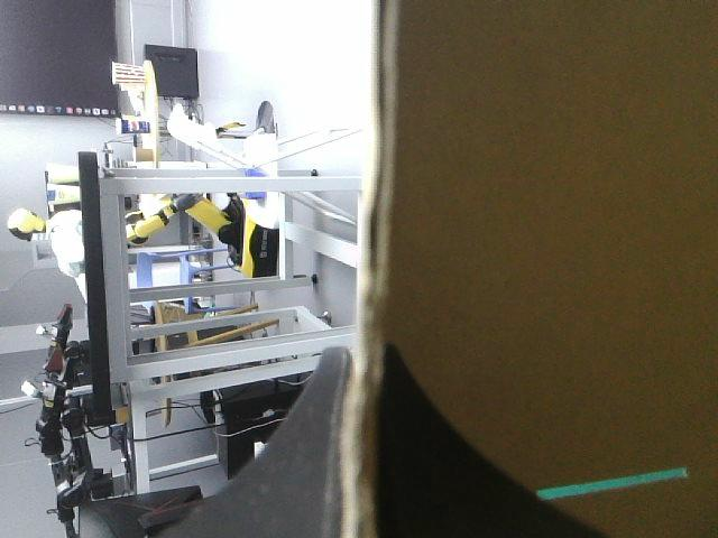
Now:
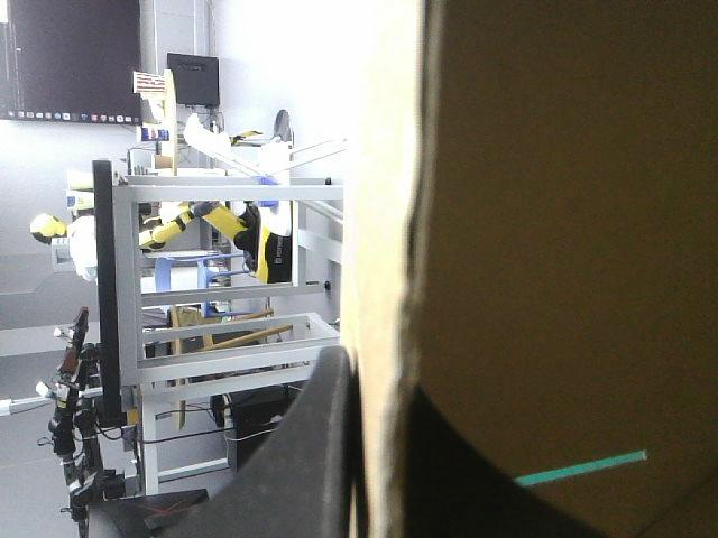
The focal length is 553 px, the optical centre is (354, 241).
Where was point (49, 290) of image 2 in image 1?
[28, 288]
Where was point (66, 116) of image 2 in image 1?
[40, 108]
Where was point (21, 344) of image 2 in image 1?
[0, 344]
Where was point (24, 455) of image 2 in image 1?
[8, 456]
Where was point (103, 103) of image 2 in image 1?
[79, 95]
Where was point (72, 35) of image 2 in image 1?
[45, 26]
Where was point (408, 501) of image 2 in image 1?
on the gripper
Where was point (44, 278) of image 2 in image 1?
[22, 276]
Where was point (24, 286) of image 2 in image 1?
[1, 284]
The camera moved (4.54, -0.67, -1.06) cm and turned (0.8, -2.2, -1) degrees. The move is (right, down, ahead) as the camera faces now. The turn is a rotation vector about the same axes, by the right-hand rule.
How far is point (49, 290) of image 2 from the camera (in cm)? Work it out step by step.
In image 1: (28, 288)
Lens distortion: small
Without the rotation = (28, 288) rotated by (-0.8, 2.2, 1) degrees = (55, 289)
Disparity in x = 55 - 49 = 6 px, too small to triangulate
Depth by eye ≈ 411.8 cm
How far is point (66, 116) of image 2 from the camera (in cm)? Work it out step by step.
In image 1: (40, 108)
Lens distortion: small
Without the rotation = (40, 108) rotated by (-0.8, 2.2, 1) degrees = (71, 114)
Disparity in x = 71 - 66 = 5 px, too small to triangulate
Depth by eye ≈ 404.0 cm
